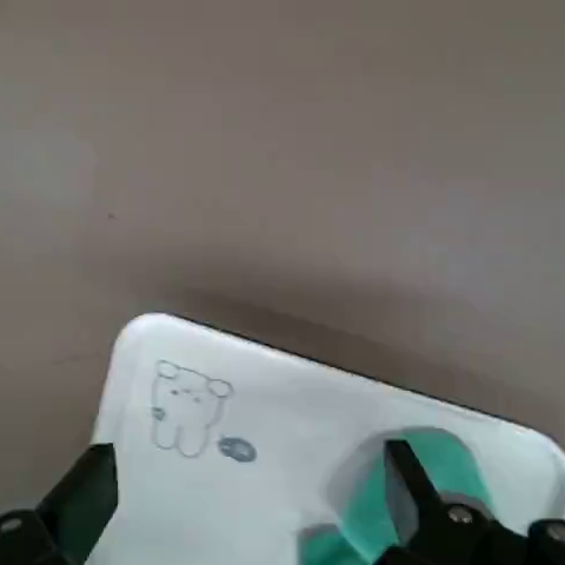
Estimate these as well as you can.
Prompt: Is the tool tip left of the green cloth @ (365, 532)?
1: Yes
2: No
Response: 1

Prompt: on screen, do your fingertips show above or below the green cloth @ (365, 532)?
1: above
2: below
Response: 1

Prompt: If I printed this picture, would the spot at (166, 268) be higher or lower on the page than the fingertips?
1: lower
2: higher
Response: 2

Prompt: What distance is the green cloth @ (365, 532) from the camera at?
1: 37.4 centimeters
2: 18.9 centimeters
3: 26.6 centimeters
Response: 3

